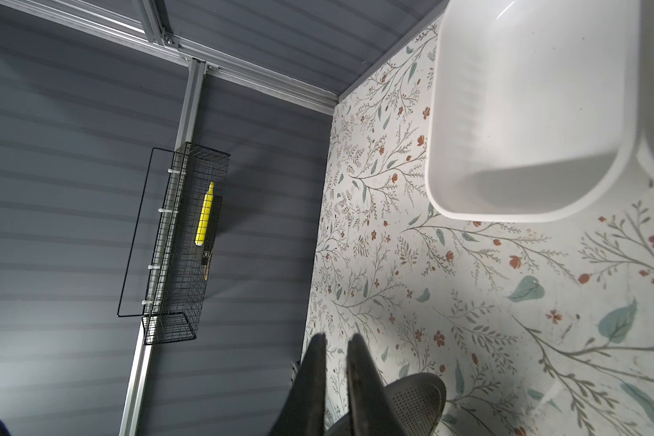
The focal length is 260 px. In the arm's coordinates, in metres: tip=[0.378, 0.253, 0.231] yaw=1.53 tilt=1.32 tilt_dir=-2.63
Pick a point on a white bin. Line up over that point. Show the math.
White bin: pixel (434, 132)
Spot straight below the gripper: (620, 348)
Gap right in the image ≈ -0.053 m
Gap up in the image ≈ 0.197 m
Image right, in the arm's axes = (cos(yaw), sin(yaw)) = (cos(1.53), sin(1.53)) = (0.041, 0.999)
Image up, in the arm's axes = (-sin(yaw), cos(yaw)) = (-0.999, 0.041)
Move = gap right * image right + gap up * image up = -0.053 * (0.041, 0.999) + 0.197 * (-0.999, 0.041) = (-0.199, -0.045) m
New position = tip + move = (0.378, 0.253) + (-0.199, -0.045) = (0.179, 0.208) m
Length of the move = sqrt((-0.199)^2 + (-0.045)^2) = 0.204 m
Already lined up (within 0.02 m)? 0.204 >= 0.02, so no
